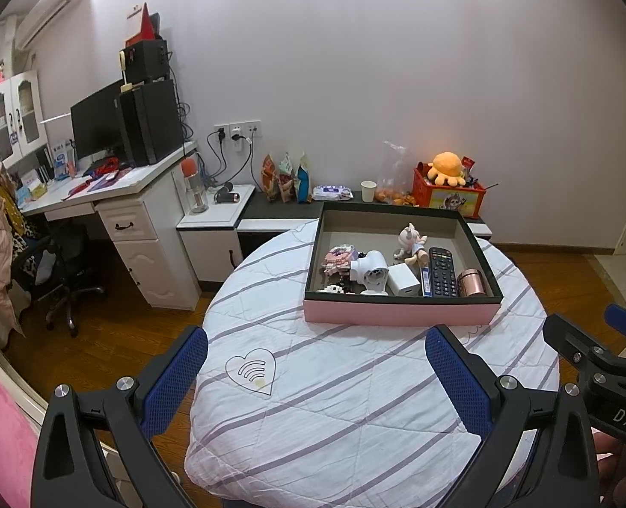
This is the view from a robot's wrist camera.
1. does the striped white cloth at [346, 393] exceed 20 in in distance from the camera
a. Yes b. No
b
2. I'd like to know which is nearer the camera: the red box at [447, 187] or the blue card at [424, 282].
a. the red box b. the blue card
b
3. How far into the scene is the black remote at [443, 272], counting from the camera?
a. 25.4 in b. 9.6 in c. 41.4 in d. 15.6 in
d
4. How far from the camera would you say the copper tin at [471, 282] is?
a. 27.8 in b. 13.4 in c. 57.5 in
b
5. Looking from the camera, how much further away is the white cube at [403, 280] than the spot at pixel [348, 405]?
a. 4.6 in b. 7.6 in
a
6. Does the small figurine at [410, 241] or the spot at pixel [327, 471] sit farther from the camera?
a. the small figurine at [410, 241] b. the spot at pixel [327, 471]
a
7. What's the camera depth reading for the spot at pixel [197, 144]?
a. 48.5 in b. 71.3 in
a
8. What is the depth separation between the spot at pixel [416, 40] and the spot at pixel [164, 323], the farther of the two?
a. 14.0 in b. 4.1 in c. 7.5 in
a
